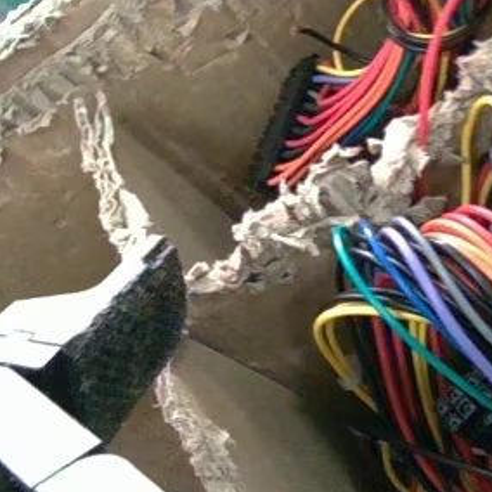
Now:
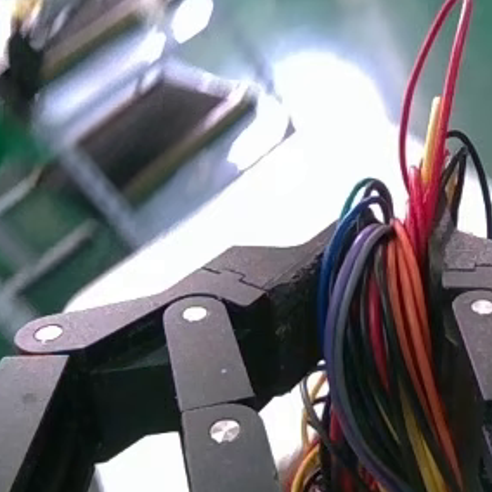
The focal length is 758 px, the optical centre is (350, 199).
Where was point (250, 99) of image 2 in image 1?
out of view
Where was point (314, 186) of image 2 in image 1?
out of view
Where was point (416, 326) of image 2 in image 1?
moved
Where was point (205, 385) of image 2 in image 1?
on the gripper
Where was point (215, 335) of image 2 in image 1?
on the gripper
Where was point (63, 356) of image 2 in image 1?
on the gripper
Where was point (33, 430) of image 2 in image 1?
on the gripper
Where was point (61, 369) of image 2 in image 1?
on the gripper
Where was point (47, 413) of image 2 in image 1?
on the gripper
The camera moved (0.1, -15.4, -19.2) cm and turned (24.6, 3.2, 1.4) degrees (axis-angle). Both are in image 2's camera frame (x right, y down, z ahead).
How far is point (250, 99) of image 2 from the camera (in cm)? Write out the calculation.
Match in image 1: out of view, so can't triangulate
Depth ≈ 195.3 cm
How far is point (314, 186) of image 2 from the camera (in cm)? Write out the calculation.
Match in image 1: out of view, so can't triangulate
Depth ≈ 116.5 cm
